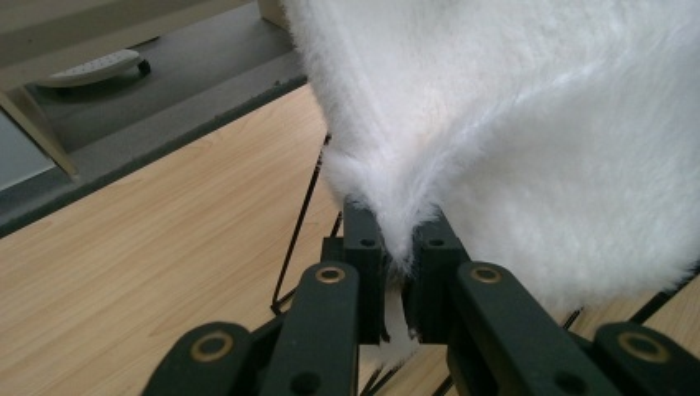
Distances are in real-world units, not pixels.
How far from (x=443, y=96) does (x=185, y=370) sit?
0.301ft

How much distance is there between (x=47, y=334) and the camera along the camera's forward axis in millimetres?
270

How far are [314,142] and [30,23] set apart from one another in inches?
41.38

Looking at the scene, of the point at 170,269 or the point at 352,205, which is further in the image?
the point at 170,269

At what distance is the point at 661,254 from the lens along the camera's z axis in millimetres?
122

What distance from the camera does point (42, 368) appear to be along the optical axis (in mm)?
255

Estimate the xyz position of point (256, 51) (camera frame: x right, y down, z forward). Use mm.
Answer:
(-444, -695, 1694)

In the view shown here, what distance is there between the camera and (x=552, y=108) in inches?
4.04

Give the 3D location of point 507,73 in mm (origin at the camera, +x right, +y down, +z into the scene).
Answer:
(45, -36, 102)

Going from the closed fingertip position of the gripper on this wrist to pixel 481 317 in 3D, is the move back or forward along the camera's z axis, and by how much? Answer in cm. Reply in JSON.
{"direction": "back", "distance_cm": 5.5}

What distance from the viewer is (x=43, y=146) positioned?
3.611 ft

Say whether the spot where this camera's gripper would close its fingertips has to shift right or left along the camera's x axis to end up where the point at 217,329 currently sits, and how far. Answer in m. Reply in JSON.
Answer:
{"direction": "left", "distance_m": 0.032}

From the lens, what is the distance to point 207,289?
0.289m

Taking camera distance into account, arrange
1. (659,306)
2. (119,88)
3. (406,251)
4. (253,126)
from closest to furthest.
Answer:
(406,251) → (659,306) → (253,126) → (119,88)

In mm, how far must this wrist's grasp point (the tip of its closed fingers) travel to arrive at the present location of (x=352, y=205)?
18

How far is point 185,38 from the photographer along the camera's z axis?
1803mm

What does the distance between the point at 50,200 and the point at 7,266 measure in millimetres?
1054

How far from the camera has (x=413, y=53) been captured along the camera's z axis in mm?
103

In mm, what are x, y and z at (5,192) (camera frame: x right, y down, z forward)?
(-1062, -19, 1097)

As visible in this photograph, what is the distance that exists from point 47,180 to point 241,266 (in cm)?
124.0

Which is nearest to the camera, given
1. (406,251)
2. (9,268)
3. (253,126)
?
(406,251)

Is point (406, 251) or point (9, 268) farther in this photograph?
point (9, 268)

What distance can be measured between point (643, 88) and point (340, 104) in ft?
0.291

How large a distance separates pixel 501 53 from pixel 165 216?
0.328 meters

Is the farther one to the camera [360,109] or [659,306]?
[659,306]

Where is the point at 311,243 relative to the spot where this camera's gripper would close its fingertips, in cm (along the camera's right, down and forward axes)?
(-4.4, 3.2, 20.1)

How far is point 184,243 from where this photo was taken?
0.319m
